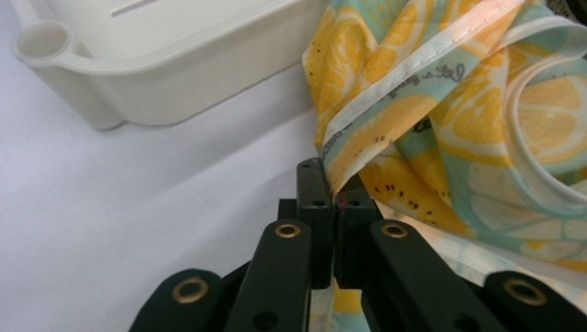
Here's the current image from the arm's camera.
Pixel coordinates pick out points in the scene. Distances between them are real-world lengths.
Now find how far the spot at pixel (377, 169) is from the spot at pixel (249, 144). No need to be exact. Answer: Estimated: 5 cm.
Find the distance between the spot at pixel (134, 25) and the camera. No need to be exact. Answer: It's 13 cm away.
Taking depth into account, what's the distance between the spot at pixel (157, 215) and the spot at pixel (346, 43)? No need to be exact. Answer: My estimate is 9 cm.
Could you estimate how far the spot at pixel (377, 169) is from the camera? No need to be exact. Answer: Somewhere near 10 cm.
Is the spot at pixel (157, 215) less than 8 cm out from the lens? Answer: no
Could you estimate how far the spot at pixel (36, 112) is from the camera? No need to be exact. Answer: Roughly 12 cm.
If I'm looking through this camera, how far away is the spot at pixel (384, 25)? No need to be exact. Answer: Approximately 10 cm.
What's the z-distance of the spot at pixel (346, 43) from the camera? No need to be exact. Answer: Roughly 10 cm from the viewpoint.
